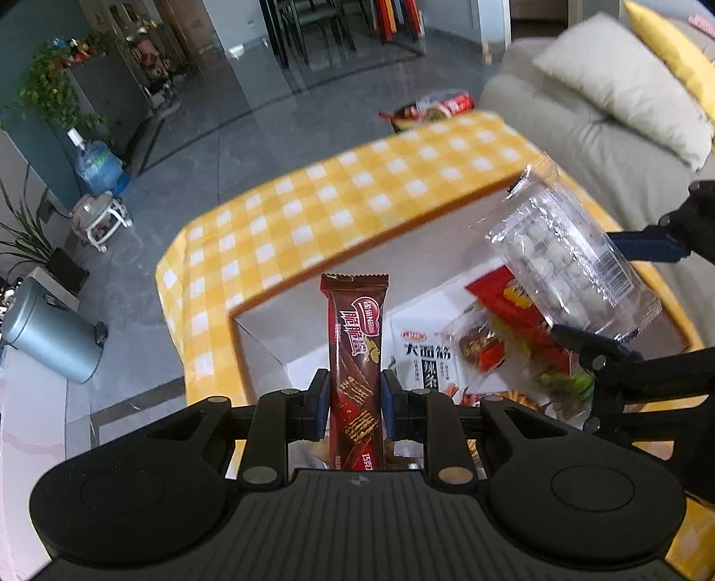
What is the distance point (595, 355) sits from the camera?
0.11 m

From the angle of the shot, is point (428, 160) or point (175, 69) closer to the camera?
point (428, 160)

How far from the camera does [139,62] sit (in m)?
2.73

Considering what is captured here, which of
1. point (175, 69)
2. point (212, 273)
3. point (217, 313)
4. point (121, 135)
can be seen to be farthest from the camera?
point (175, 69)

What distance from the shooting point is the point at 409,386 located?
261mm

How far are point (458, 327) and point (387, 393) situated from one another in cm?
19.7

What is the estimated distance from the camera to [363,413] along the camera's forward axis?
0.463 ft

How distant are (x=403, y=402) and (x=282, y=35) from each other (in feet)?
10.28

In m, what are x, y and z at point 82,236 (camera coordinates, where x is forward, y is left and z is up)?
(1.304, 1.474, 0.338)

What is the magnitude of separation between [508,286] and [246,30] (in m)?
4.53

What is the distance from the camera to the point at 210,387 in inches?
13.40

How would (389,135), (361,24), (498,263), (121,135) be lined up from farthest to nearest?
(361,24)
(121,135)
(389,135)
(498,263)

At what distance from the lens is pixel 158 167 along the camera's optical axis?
167.4cm

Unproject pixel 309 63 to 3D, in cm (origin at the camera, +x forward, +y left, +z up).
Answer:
(208.8, 38.7, 181.8)

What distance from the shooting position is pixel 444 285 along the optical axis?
13.52 inches

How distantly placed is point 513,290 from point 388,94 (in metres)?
1.63

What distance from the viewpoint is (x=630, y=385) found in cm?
8.6

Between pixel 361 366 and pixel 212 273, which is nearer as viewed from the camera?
pixel 361 366

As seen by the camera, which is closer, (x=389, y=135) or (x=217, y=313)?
(x=217, y=313)

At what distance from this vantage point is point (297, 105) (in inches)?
64.28

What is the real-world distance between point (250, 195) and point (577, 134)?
24.87 inches

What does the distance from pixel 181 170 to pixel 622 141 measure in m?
1.89

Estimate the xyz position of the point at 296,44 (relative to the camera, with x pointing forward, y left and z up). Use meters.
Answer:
(2.139, 0.523, 2.109)
